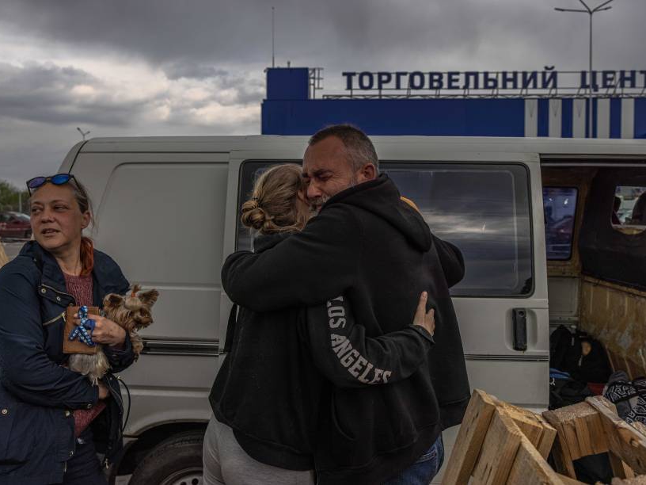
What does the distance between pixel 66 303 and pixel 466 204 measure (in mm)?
1890

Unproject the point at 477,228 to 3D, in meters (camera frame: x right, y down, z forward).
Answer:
(0.78, -0.07, 2.87)

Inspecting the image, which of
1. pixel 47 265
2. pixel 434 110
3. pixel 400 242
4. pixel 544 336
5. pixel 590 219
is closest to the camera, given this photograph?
pixel 400 242

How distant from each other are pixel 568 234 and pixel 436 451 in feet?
10.8

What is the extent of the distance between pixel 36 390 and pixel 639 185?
395cm

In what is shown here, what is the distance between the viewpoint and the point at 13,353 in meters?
1.84

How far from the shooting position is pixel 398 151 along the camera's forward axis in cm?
288

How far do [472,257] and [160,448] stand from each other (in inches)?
71.4

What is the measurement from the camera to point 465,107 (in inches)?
891

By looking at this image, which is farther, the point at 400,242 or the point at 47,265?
the point at 47,265

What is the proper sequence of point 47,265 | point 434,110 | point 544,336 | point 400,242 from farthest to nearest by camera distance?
point 434,110 → point 544,336 → point 47,265 → point 400,242

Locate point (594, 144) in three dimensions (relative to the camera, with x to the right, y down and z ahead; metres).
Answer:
(1.38, -0.50, 2.92)

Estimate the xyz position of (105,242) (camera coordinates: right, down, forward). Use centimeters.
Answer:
(-111, 0, 290)

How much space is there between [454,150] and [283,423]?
178 centimetres

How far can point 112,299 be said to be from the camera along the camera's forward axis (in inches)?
81.9

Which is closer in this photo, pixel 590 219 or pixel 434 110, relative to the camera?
pixel 590 219

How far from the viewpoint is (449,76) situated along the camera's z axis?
24.8m

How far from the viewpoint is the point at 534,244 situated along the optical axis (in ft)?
9.25

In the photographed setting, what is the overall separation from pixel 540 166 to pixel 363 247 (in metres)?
1.72

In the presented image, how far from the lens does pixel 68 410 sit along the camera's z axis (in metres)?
2.02

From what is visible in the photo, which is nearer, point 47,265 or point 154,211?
point 47,265

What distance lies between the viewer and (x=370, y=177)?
5.56ft

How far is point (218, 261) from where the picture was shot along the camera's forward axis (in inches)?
112
